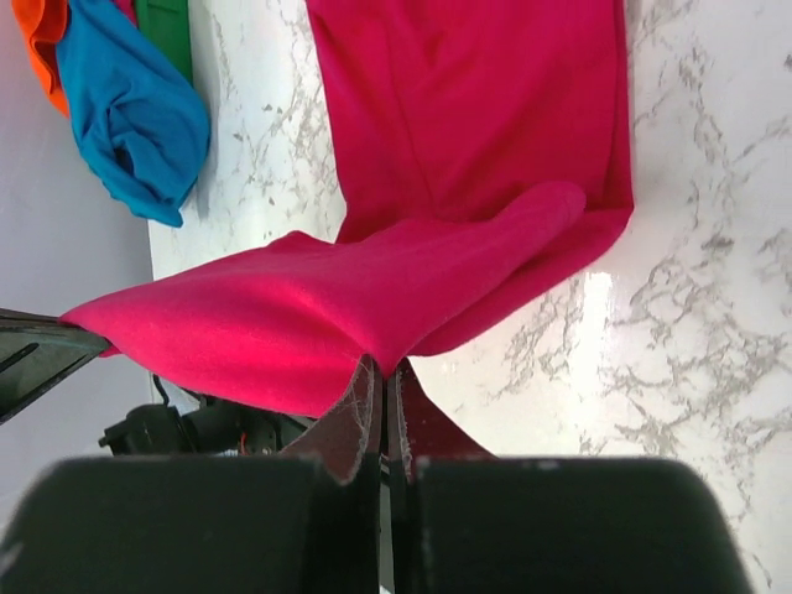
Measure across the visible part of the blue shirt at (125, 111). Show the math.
True size ≈ 13.6 cm
Edge pixels: (80, 151), (175, 69)
Apparent size = √((175 − 80)² + (151 − 69)²) = 125 px
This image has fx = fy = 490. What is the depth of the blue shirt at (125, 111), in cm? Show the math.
Distance = focal length × true size ÷ apparent size = 490 × 13.6 ÷ 125 = 53.3 cm
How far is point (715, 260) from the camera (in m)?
0.240
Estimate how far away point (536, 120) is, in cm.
28.6
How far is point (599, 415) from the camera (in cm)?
29.6
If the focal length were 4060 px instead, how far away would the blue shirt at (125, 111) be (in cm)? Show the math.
Distance = focal length × true size ÷ apparent size = 4060 × 13.6 ÷ 125 = 441.7 cm
